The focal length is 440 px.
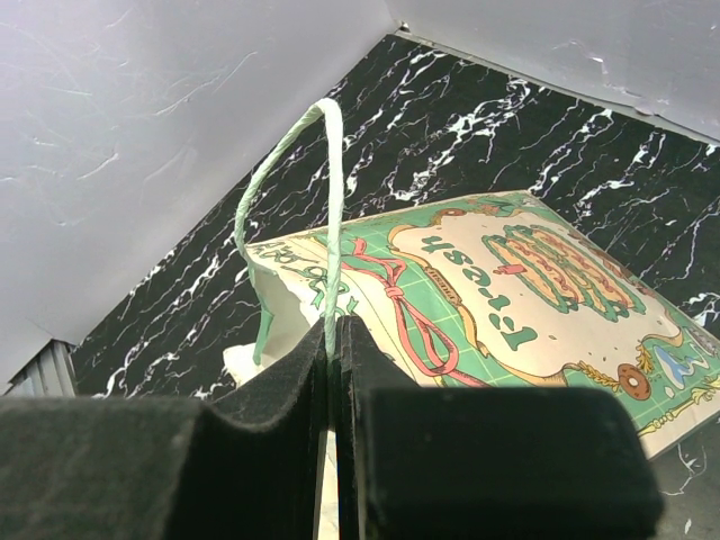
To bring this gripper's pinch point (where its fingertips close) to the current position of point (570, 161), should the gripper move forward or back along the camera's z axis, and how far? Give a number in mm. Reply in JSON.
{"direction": "forward", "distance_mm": 313}

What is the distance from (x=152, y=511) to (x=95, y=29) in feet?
2.05

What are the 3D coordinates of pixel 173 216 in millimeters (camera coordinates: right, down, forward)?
(-286, -88, 673)

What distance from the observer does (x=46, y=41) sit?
1.576 ft

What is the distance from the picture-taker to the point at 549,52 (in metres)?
0.51

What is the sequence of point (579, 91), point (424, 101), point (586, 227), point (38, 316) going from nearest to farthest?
point (586, 227) < point (579, 91) < point (424, 101) < point (38, 316)

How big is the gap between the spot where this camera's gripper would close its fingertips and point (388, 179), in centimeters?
43.0

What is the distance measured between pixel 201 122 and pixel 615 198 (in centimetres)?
53.3

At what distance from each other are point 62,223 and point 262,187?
0.27m

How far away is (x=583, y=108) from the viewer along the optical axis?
48.5 centimetres

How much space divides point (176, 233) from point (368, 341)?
63.5 cm

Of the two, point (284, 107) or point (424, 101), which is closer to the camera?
point (424, 101)

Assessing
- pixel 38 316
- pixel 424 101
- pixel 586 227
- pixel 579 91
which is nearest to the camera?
pixel 586 227

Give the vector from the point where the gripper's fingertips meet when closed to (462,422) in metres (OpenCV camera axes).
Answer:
(0.016, -0.005, -0.115)

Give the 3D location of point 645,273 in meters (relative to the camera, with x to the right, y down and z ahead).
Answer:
(0.249, 0.000, 0.383)

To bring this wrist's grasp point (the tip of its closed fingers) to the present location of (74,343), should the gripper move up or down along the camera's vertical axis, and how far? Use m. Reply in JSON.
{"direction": "down", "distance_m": 0.092}

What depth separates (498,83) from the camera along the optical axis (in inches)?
21.77

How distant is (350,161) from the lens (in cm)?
59.8

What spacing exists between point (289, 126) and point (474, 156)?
0.32 metres

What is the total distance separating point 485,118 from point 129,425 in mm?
567

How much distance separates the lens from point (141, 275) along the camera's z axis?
2.213 ft

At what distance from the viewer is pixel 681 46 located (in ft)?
1.29

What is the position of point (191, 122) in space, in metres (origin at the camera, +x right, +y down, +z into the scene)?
(-0.237, -0.213, 0.617)

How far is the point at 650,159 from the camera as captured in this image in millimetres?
428

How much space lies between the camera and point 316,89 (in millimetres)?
693

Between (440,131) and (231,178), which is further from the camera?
(231,178)
